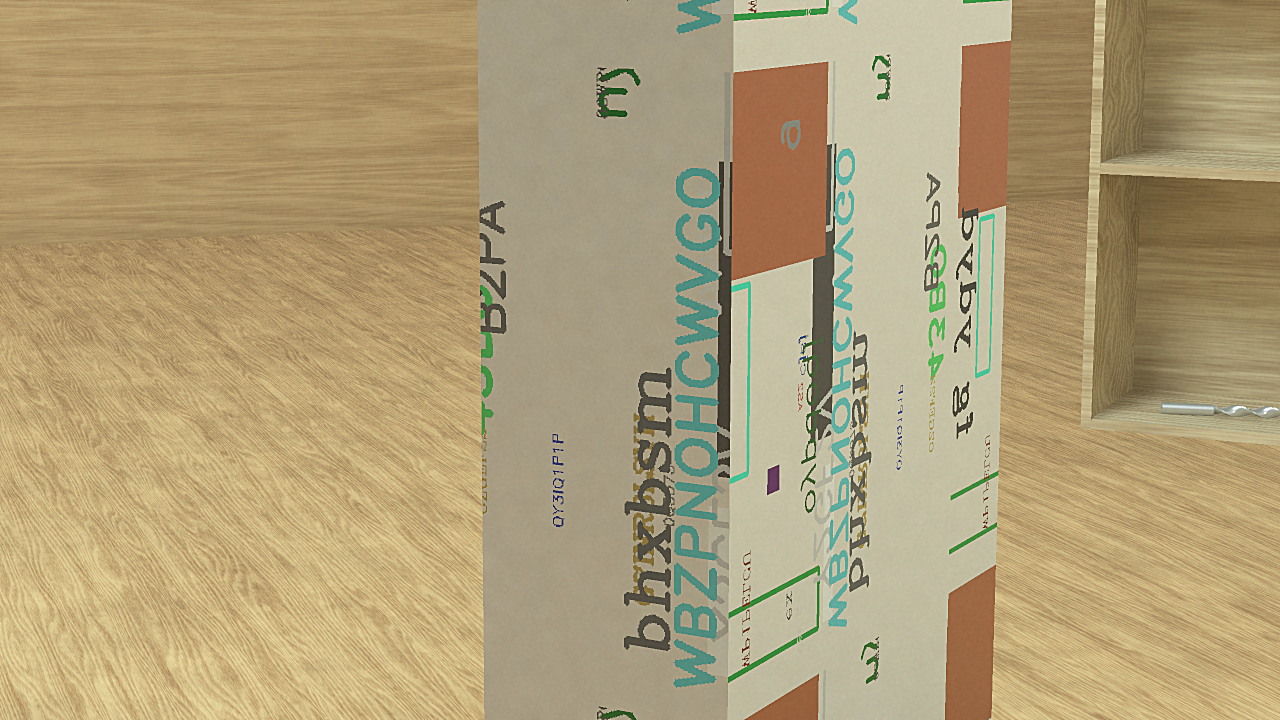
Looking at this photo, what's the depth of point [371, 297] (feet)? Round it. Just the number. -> 10
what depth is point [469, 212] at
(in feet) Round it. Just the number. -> 12
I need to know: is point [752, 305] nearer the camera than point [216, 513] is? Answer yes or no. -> yes
